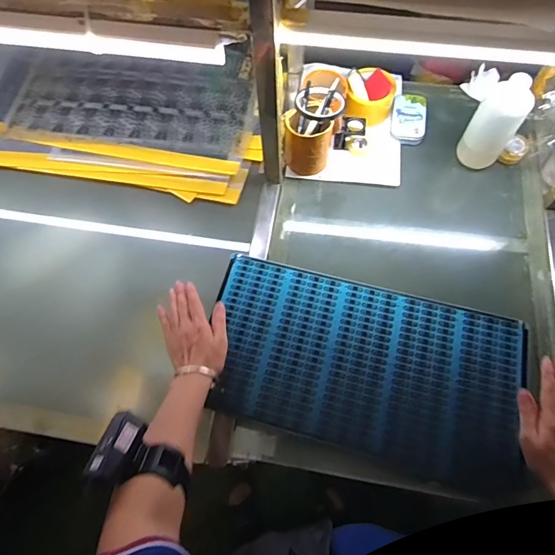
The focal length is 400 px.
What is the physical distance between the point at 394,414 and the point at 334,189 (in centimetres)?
40.1

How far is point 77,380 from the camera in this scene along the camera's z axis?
27.50 inches

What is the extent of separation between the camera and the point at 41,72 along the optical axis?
2.870ft

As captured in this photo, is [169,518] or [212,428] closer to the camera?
[169,518]

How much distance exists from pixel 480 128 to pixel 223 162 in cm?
46.4

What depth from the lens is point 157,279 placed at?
32.72 inches

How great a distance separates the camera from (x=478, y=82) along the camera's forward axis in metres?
0.835

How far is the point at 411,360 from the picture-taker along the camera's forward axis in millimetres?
612

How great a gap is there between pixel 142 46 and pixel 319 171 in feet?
1.202

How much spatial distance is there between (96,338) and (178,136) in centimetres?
42.3

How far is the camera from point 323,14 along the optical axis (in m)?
0.510

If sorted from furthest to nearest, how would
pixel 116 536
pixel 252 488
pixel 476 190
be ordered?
pixel 252 488 > pixel 476 190 > pixel 116 536

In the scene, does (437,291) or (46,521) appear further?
(46,521)

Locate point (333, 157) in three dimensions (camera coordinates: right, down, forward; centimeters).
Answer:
(11.1, -23.6, 77.6)

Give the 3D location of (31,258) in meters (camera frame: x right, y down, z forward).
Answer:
(-0.483, -0.037, 0.775)

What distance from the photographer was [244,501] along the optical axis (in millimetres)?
1187

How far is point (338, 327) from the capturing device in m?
0.635

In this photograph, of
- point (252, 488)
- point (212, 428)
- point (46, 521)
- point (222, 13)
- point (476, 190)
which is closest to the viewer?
point (222, 13)

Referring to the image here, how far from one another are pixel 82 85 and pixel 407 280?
2.604ft

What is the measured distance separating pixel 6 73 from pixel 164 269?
1.858 ft

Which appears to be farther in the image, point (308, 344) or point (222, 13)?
point (308, 344)

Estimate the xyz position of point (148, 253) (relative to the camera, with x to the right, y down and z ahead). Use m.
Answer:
(-0.280, -0.053, 0.856)

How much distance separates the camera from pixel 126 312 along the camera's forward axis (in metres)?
0.787
